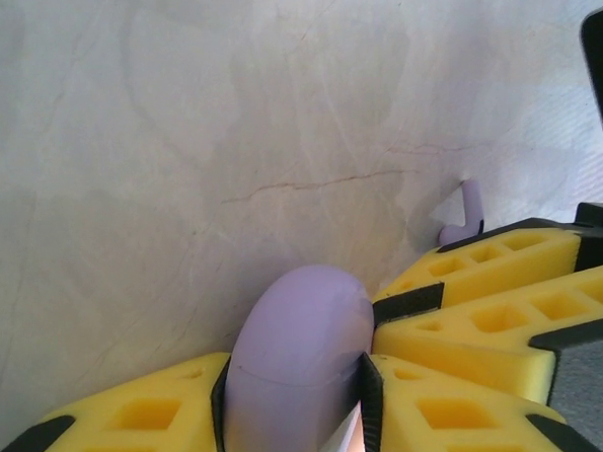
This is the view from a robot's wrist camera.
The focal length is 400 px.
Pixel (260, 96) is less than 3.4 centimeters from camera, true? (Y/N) N
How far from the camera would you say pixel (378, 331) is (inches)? 3.9 inches
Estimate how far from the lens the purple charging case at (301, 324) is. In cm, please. 7.3 centimeters
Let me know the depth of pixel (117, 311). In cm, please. 7.1 centimeters
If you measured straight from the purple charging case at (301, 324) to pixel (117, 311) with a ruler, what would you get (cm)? 3.4 centimeters
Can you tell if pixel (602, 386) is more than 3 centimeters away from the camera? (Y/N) Y
